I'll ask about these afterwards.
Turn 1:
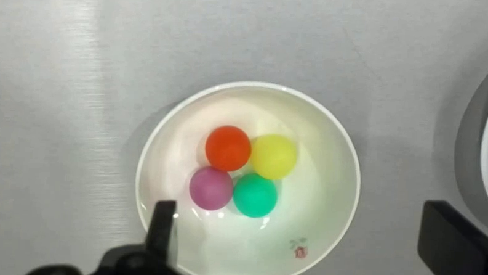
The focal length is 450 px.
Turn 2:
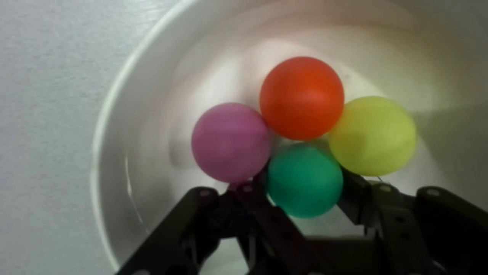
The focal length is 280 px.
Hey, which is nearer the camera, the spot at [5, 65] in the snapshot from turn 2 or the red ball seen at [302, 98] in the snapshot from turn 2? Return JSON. {"value": "red ball seen at [302, 98] in the snapshot from turn 2"}
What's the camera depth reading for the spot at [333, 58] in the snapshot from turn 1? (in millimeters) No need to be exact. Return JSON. {"value_mm": 404}
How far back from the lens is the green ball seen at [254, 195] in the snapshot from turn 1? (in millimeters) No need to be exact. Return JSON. {"value_mm": 389}
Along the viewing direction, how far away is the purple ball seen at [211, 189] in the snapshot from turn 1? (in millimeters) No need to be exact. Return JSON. {"value_mm": 386}
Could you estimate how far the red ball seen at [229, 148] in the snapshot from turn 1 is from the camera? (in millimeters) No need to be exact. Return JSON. {"value_mm": 374}
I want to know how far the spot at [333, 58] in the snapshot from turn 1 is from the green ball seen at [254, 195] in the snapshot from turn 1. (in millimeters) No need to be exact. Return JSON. {"value_mm": 138}
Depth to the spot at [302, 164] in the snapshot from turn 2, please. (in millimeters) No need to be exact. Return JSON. {"value_mm": 138}
